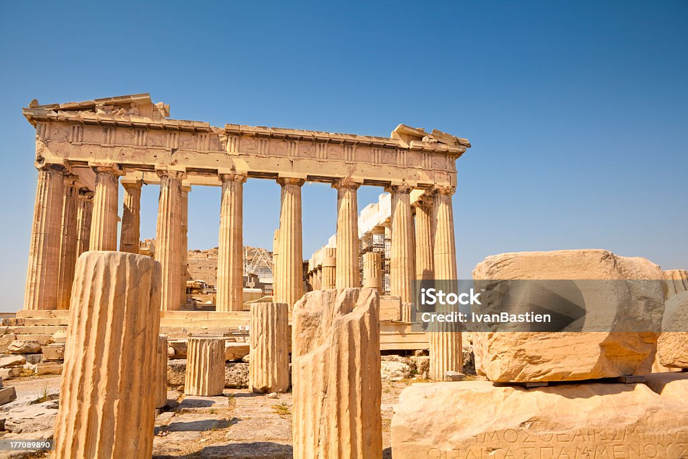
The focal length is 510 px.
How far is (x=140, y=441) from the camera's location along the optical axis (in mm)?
4812

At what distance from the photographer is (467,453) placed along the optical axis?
3.88 meters

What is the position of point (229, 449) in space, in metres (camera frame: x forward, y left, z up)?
(6.17, 1.40, -2.68)

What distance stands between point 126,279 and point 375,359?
2.54 metres

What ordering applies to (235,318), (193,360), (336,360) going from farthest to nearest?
(235,318) → (193,360) → (336,360)

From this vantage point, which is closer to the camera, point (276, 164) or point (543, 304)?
point (543, 304)

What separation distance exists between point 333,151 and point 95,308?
18.2 m

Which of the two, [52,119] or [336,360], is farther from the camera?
[52,119]

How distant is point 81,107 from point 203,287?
626 inches

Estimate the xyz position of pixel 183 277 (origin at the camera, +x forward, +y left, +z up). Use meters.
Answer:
(23.27, 7.39, -2.19)

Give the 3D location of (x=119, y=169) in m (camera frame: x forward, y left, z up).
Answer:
(20.38, 9.04, 2.43)

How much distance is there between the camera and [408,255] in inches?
890

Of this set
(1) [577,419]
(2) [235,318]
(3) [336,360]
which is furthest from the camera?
(2) [235,318]

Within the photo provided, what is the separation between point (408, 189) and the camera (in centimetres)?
2305

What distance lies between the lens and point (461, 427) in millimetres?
3945

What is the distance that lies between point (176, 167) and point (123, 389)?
1713cm

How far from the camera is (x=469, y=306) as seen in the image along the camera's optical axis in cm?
450

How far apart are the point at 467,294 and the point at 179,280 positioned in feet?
57.9

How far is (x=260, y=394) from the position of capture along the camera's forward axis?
10.9 m

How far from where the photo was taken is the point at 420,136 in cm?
2358

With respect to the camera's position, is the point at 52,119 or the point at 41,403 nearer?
the point at 41,403

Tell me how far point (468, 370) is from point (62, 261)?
55.7 ft

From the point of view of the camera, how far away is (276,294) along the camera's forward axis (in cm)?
2136
